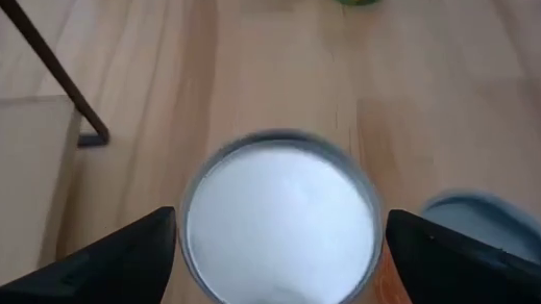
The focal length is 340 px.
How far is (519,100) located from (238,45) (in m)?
0.224

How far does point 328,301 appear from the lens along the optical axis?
0.296ft

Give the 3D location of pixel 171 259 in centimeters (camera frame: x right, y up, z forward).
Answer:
(-2.9, -3.2, 9.7)

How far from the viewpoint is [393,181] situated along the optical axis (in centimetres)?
22.6

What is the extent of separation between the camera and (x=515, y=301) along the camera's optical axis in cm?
6.1

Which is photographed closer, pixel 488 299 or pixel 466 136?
pixel 488 299

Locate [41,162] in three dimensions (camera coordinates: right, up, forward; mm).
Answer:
(-129, -6, 184)

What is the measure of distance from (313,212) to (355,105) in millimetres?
174

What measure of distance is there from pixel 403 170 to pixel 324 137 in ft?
0.190

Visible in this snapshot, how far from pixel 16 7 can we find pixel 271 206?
0.152m

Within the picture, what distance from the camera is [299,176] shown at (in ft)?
0.351

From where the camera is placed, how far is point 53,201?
0.174 m

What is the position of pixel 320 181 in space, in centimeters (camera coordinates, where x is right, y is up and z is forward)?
(1.6, -0.9, 10.6)

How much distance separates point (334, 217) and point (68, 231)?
18.6 centimetres

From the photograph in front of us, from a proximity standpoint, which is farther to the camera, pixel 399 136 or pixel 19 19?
pixel 399 136

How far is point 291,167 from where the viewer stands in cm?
10.8

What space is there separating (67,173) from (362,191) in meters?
0.168

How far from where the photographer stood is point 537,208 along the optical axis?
0.216 meters

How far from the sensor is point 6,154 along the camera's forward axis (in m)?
0.186

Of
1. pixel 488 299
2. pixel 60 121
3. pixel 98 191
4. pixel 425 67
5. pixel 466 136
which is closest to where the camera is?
pixel 488 299

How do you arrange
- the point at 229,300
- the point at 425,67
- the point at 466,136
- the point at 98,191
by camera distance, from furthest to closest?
the point at 425,67 → the point at 466,136 → the point at 98,191 → the point at 229,300

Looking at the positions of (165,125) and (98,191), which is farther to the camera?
(165,125)

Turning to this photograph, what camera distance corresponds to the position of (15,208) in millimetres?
169
